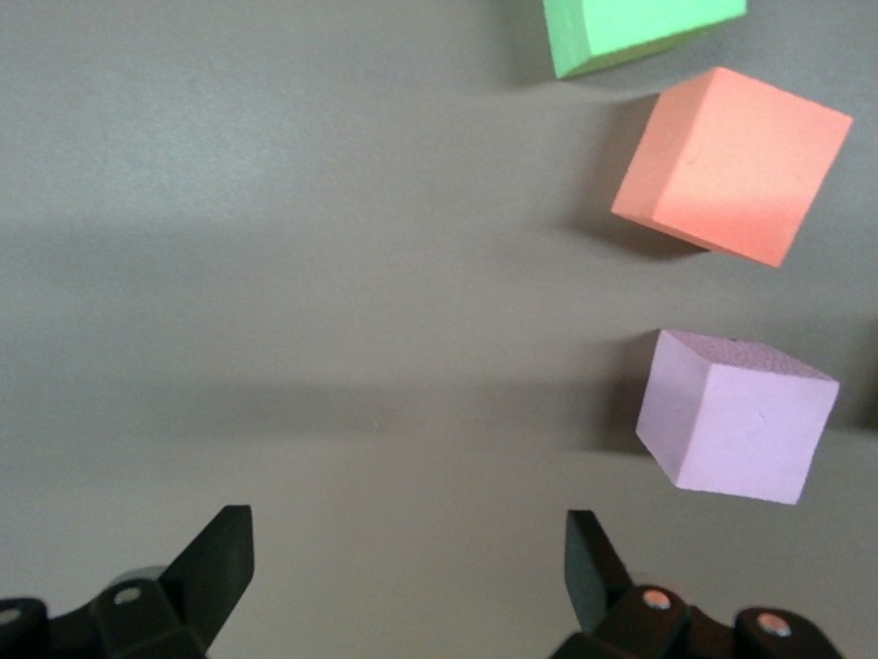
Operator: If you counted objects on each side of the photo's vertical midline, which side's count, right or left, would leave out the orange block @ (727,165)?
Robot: left
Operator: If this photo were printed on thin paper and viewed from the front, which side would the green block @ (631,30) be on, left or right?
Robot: right
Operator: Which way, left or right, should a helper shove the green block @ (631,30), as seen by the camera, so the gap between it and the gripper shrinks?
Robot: left
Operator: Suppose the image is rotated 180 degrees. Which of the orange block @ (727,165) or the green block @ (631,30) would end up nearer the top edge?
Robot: the orange block
